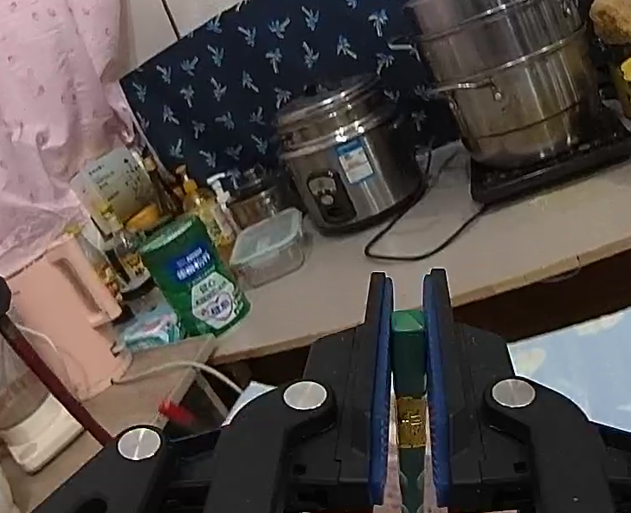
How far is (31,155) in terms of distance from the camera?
3.565 ft

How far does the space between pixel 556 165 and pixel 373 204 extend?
1.157 feet

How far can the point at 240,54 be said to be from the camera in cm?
121.8

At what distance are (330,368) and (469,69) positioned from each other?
763 mm

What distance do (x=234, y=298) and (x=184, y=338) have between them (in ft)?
0.365

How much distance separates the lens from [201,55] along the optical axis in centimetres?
124.8

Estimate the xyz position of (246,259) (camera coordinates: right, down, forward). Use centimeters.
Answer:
(-12.8, 0.8, 99.1)

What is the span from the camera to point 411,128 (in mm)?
1217

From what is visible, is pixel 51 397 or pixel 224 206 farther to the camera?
pixel 224 206

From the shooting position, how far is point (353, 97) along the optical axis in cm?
95.1

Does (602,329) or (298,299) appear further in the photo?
(298,299)

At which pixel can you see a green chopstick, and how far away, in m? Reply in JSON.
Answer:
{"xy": [411, 441], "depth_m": 0.115}

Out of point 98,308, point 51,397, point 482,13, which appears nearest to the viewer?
point 482,13

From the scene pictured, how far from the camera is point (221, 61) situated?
1242mm

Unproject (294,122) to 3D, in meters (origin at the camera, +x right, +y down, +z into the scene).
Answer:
(-0.041, -0.246, 0.979)

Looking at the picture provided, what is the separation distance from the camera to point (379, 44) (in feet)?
3.662

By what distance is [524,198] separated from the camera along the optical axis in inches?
32.10

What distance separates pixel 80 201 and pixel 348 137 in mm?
709
